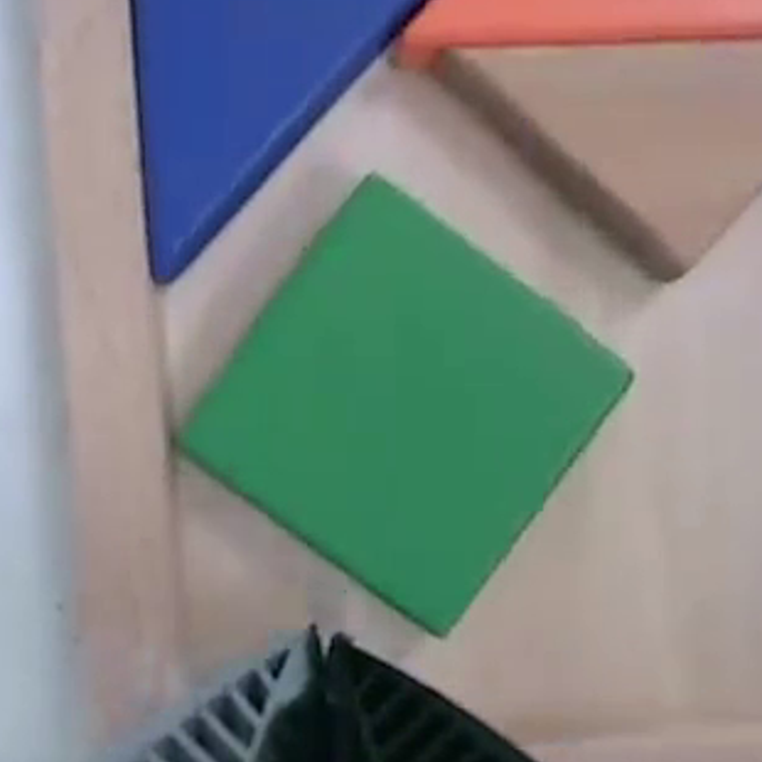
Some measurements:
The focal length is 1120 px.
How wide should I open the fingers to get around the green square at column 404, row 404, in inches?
1.4 in wide.
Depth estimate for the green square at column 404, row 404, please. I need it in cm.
11.7 cm or so.
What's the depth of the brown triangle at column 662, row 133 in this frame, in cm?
It's about 11.7 cm away.
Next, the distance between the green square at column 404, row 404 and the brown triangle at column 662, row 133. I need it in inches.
Best guess: 1.5 in.
